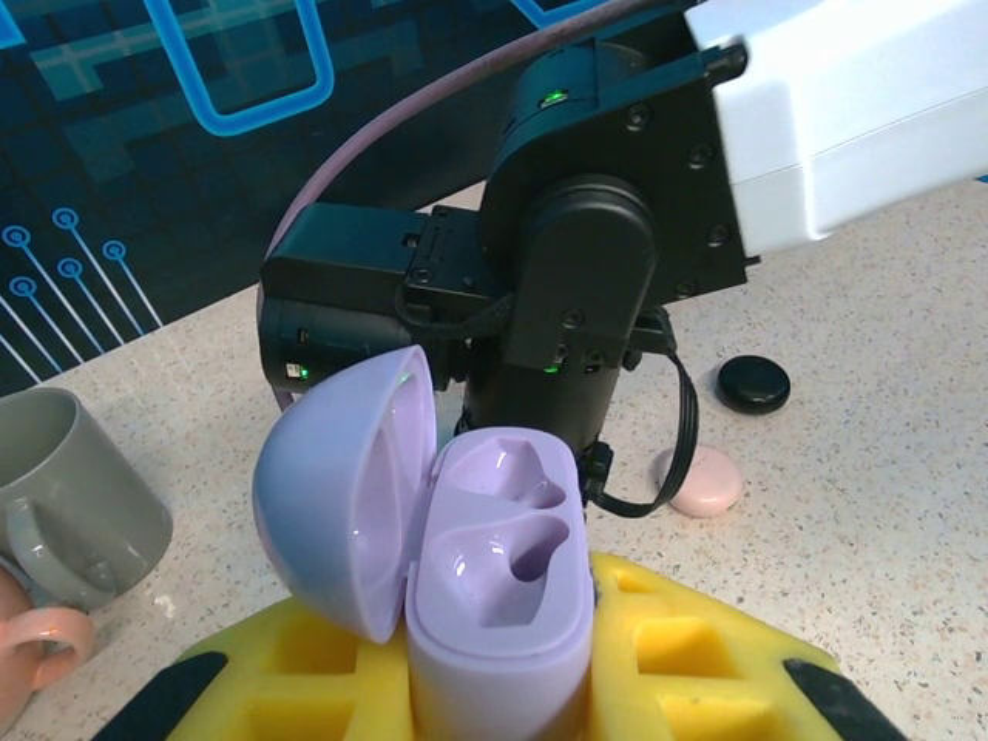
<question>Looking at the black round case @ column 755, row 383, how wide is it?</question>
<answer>5cm</answer>
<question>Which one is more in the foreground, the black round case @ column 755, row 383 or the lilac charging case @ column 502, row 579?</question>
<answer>the lilac charging case</answer>
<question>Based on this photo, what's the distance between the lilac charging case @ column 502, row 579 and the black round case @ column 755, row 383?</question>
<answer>39cm</answer>
